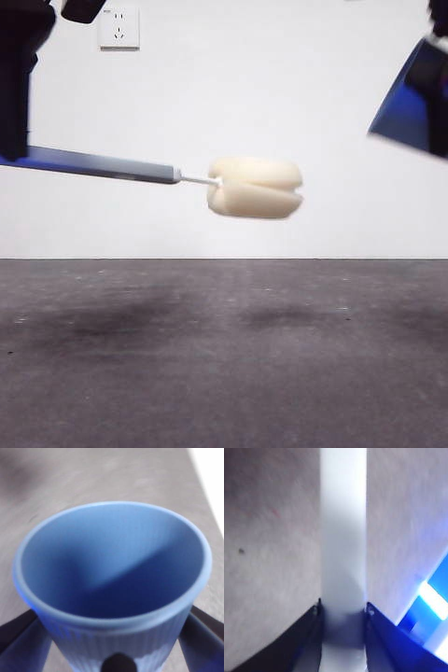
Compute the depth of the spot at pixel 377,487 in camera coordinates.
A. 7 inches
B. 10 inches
B.
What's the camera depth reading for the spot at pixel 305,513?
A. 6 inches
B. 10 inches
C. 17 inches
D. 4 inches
B.
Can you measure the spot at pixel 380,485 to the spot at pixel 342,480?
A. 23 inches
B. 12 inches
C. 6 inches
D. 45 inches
C.
